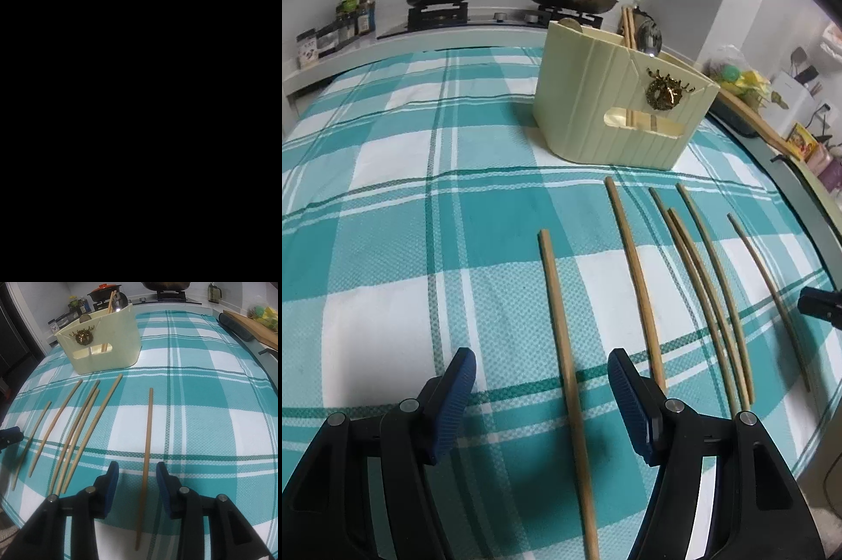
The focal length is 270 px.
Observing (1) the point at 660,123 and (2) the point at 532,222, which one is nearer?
(2) the point at 532,222

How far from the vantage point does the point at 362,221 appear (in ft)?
0.513

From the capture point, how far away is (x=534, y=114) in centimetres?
26.5

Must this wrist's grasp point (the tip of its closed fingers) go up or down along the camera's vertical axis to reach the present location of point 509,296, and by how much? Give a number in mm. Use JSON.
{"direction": "up", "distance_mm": 28}

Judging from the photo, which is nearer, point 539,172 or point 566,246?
point 566,246

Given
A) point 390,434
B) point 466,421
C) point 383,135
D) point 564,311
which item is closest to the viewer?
point 390,434

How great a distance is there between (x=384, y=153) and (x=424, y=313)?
0.589 feet

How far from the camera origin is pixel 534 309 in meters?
0.158

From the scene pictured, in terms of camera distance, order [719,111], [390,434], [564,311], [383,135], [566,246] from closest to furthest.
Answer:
[390,434] < [564,311] < [566,246] < [383,135] < [719,111]

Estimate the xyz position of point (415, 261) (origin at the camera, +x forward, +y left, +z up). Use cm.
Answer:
(15.3, 9.4, 1.2)

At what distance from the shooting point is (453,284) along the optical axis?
0.153 m

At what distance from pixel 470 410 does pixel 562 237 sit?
12.9 cm

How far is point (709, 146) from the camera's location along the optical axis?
368mm

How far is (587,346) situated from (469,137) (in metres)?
0.222

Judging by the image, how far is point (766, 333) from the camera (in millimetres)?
200

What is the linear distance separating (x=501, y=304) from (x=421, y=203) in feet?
0.341

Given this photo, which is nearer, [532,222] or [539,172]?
[532,222]

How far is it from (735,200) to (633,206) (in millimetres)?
198

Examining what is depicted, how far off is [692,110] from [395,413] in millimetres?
311

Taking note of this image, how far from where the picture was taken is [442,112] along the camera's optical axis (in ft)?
0.806

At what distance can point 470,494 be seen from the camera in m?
0.097

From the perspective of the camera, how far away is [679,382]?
0.510 feet

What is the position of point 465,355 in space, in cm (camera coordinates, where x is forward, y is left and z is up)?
(10.8, 4.2, -3.3)

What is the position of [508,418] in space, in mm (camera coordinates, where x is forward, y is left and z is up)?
(123, 27, -73)

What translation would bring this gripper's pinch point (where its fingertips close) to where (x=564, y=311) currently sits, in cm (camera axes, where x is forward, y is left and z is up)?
(3.2, -1.3, 1.8)

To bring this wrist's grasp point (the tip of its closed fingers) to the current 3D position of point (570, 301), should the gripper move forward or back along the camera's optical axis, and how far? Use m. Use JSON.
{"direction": "forward", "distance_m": 0.037}

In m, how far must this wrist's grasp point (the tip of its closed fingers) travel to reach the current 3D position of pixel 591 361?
0.037
